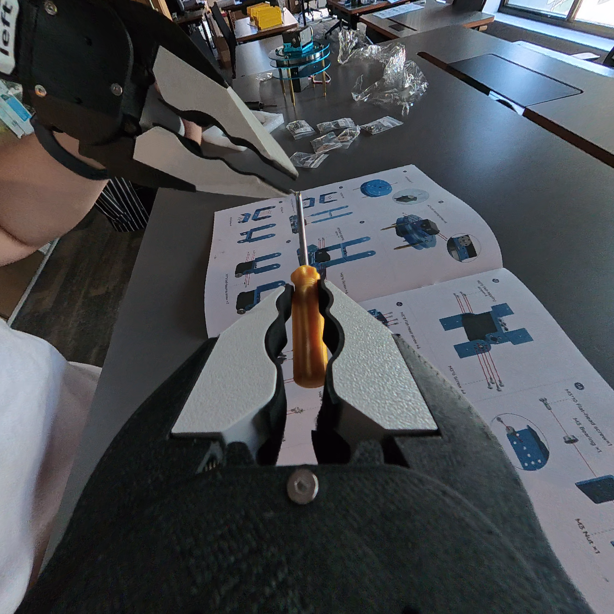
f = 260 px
Depth to pixel x=346, y=326, please.
a. 201 millimetres b. 98 millimetres

b.

Given pixel x=445, y=181 and pixel x=332, y=463, return the one farther from the camera.
a. pixel x=445, y=181 b. pixel x=332, y=463

a.

Guess how far pixel x=412, y=173 is from the lens.
a. 194 millimetres b. 349 millimetres

b.

For this image, determine the depth of pixel x=20, y=550.
a. 35 millimetres b. 76 millimetres c. 16 millimetres d. 164 millimetres

d.

So how far away from us is pixel x=34, y=118 in this picture?
a. 304 millimetres b. 196 millimetres

b.

Length of the straight line joining pixel x=332, y=463 and pixel x=20, y=550?
a. 206 millimetres b. 367 millimetres

a.

Estimate, in the real 3D scene, the distance from pixel x=211, y=415 to pixel x=346, y=326.
a. 25 millimetres b. 55 millimetres

b.

From this vantage point, how far off is pixel x=211, y=415?
a. 126 millimetres b. 68 millimetres

b.

